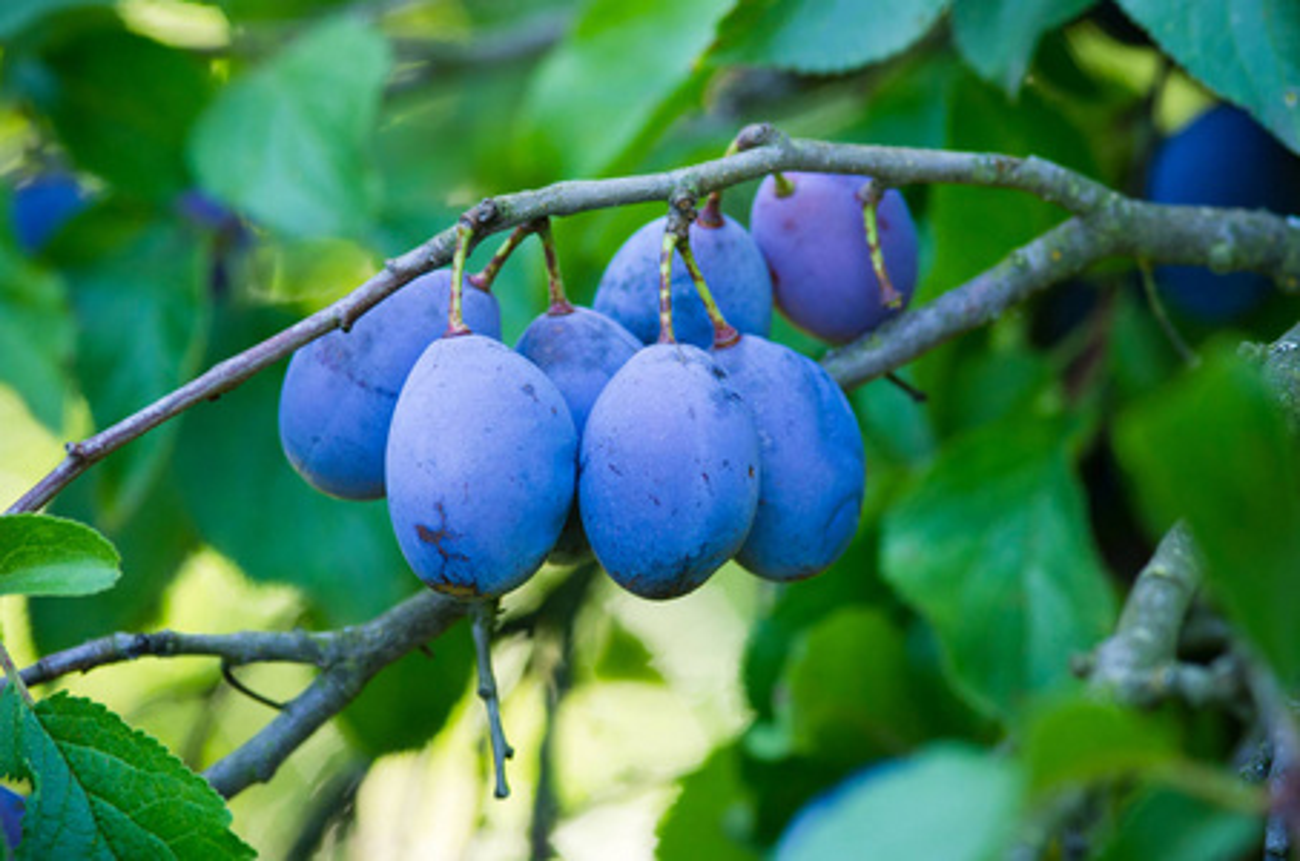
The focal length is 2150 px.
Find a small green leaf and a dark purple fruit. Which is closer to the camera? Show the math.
Small green leaf: at (1002, 561), depth ≈ 44.7 cm
Dark purple fruit: at (833, 253), depth ≈ 37.5 cm
Depths: 37.5 < 44.7
Closer to the camera: dark purple fruit
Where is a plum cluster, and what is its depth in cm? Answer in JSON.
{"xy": [615, 406], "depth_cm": 31.7}
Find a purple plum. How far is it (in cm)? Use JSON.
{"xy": [477, 466], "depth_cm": 31.2}
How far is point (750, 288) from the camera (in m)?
0.36
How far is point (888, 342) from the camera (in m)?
0.38
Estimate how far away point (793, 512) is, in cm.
33.0
